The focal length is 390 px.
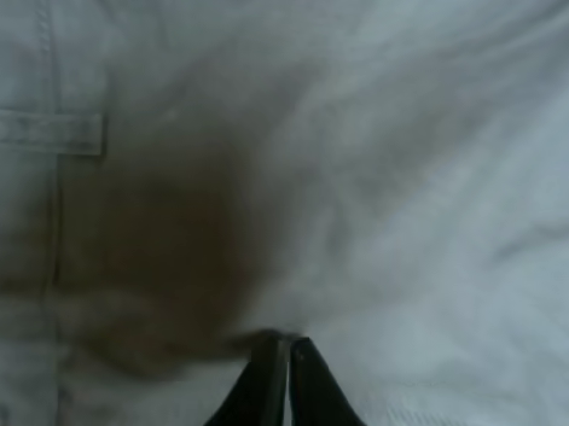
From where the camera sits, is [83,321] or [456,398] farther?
[456,398]

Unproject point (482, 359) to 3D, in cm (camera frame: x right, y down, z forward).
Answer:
(7.3, 5.4, 14.2)

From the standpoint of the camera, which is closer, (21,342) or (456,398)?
(21,342)

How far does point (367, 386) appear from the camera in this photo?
13.4 centimetres

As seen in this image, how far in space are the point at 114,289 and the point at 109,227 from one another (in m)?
0.019

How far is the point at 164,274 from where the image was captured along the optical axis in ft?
0.392

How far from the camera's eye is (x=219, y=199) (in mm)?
119

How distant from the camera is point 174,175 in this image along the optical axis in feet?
0.385

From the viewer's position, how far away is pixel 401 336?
0.134 meters

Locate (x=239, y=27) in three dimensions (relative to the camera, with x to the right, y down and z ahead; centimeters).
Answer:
(-1.3, -5.5, 11.5)

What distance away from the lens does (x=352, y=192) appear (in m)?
0.125

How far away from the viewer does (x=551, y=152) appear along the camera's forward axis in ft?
0.438

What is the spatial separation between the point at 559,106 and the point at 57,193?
0.537ft

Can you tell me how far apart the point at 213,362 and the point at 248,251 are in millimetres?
37

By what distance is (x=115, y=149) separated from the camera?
115mm

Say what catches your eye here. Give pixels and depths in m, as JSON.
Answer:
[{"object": "grey cloth", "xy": [411, 165], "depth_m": 0.127}]

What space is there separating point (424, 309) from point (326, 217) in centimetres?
4.9
